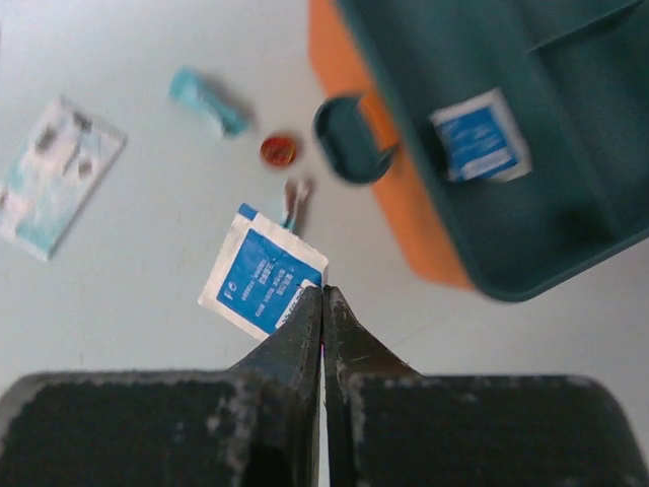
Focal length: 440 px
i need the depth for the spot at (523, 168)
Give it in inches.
Depth: 9.1 inches.
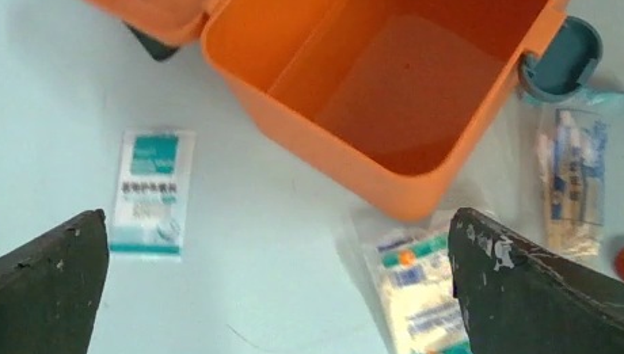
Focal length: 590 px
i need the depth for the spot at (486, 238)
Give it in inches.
Depth: 5.0 inches.
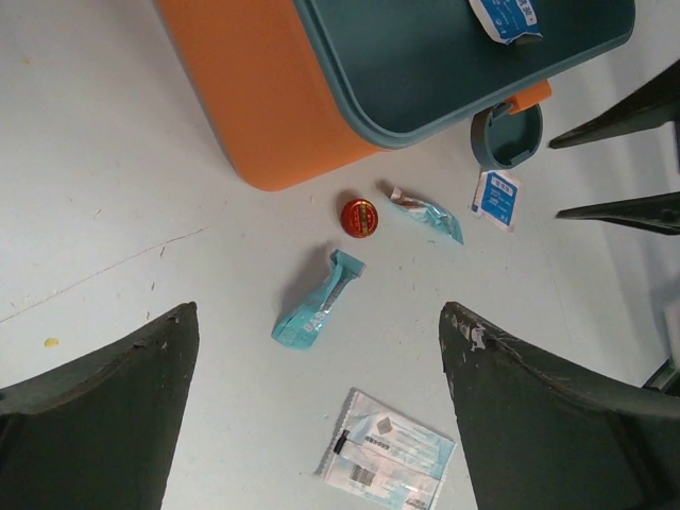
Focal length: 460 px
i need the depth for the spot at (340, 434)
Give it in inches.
Depth: 11.6 inches.
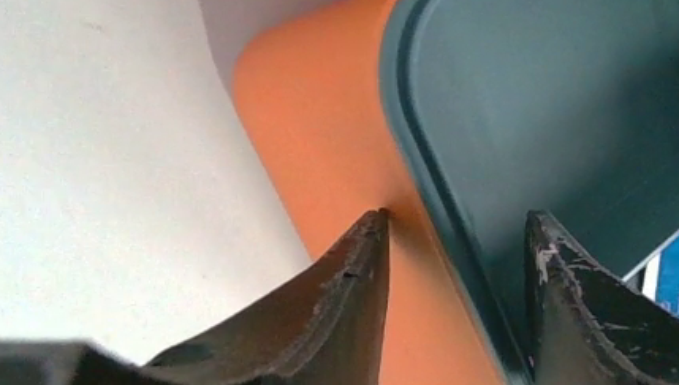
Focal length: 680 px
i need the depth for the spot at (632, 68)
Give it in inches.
Depth: 7.5 inches.
